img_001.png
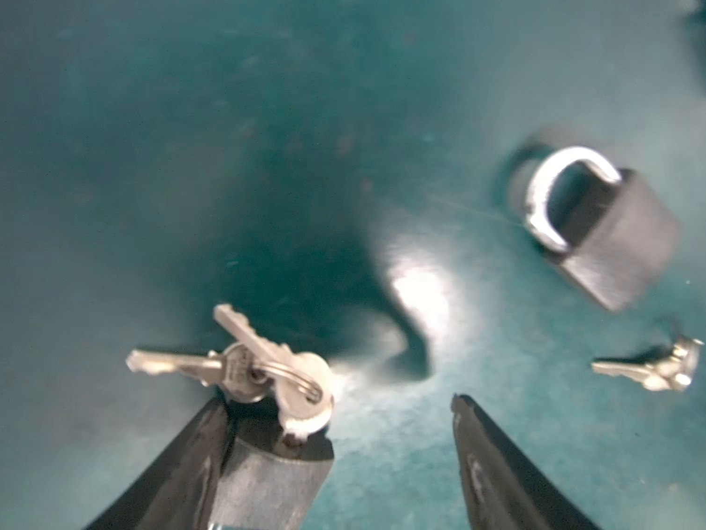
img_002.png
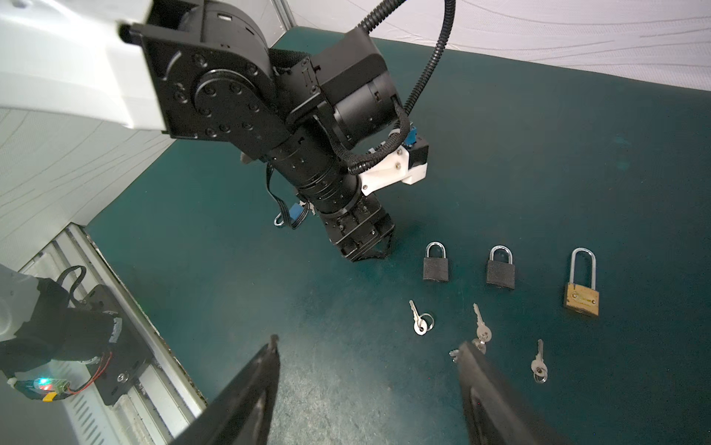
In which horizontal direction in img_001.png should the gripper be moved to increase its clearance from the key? Right.
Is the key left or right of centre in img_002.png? Right.
